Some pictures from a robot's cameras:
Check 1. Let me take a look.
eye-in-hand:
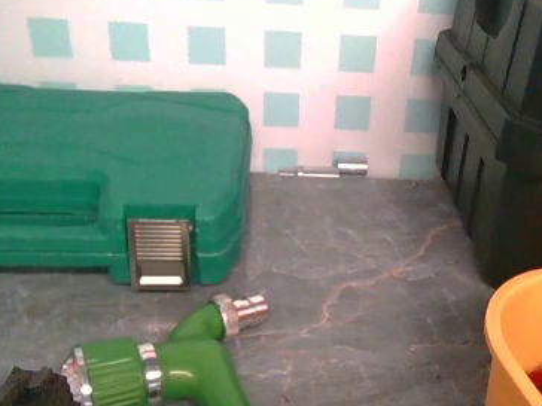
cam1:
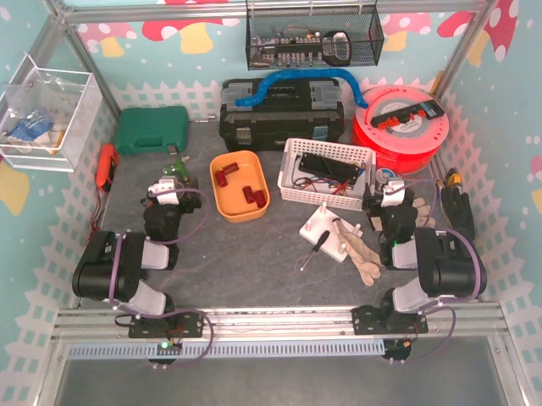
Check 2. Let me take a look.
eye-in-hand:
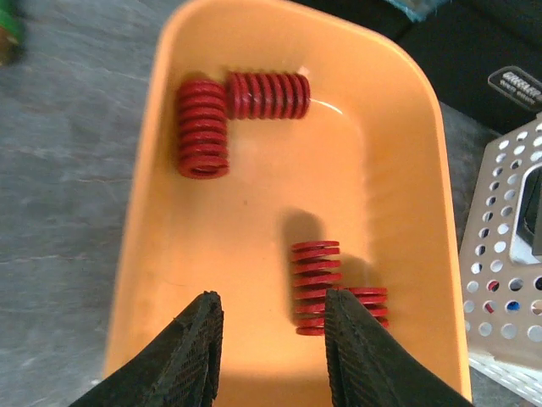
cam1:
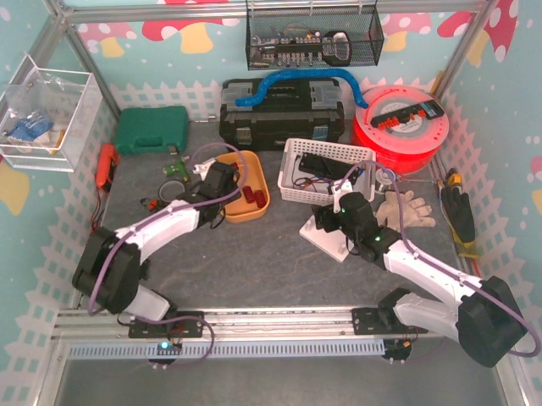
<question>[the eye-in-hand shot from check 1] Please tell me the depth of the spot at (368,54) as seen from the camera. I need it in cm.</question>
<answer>The camera is 47.7 centimeters from the spot at (368,54).</answer>
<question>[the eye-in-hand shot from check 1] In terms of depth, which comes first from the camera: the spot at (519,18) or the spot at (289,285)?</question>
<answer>Going with the spot at (519,18).</answer>
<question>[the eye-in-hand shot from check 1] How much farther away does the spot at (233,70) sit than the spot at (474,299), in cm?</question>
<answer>Around 15.6 centimeters, I think.</answer>
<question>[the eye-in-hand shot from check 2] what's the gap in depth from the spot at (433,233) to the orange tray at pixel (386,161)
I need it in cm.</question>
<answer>Roughly 4.4 centimeters farther from the camera.</answer>
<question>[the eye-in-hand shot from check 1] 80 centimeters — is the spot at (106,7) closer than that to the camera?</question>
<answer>yep</answer>
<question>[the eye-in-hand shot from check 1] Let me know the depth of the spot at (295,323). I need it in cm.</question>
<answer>The spot at (295,323) sits about 32.1 centimeters away.</answer>
